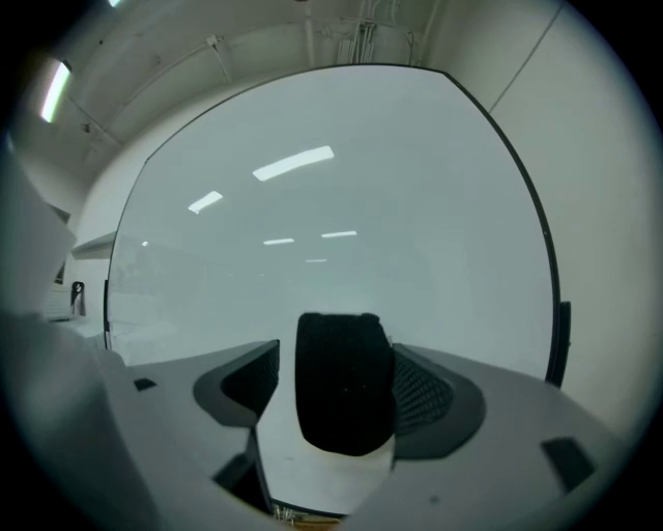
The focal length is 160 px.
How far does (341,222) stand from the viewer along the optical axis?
5.53 inches

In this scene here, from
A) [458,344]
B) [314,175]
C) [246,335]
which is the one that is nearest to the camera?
[458,344]

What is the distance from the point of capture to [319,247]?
0.457 feet

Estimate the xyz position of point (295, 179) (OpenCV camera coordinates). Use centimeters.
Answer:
(-4.2, -9.4, 15.8)

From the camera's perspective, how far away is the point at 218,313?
14.4 cm

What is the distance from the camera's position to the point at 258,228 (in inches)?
6.05

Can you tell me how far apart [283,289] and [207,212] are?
0.163 metres

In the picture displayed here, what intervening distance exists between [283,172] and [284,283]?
0.129 m

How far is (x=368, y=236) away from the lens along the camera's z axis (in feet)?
0.440

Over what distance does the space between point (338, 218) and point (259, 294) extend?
103 mm

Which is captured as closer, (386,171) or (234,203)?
(386,171)

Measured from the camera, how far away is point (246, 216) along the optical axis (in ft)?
0.524

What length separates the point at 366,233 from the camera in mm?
135

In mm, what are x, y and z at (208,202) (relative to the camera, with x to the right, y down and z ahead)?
(-176, -89, 178)

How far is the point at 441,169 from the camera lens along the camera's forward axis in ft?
0.446

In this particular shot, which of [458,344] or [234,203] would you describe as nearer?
[458,344]
